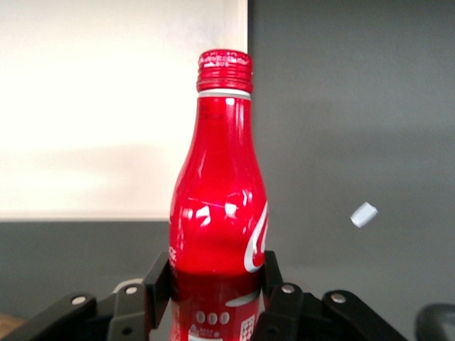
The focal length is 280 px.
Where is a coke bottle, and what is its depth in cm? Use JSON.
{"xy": [218, 214], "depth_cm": 11.6}
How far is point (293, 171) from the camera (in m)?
0.318
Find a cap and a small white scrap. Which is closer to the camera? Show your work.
Cap: at (224, 65), depth ≈ 12.2 cm
Small white scrap: at (364, 214), depth ≈ 33.0 cm
Comparison: 12.2 < 33.0
Answer: cap
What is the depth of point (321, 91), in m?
0.295
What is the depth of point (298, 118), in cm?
30.2
